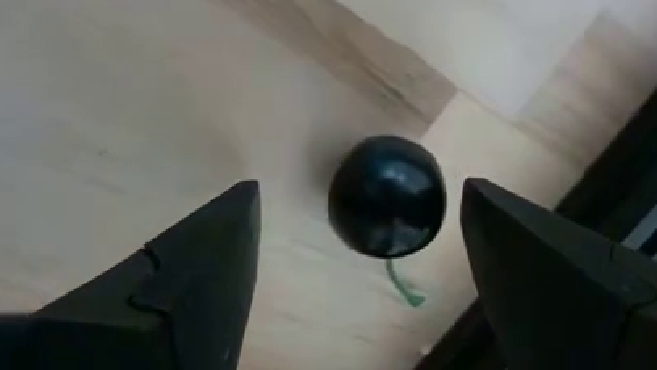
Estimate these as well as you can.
I need to move sideways to line up with the dark round fruit at (386,197), and the move is 0.002 m to the right.
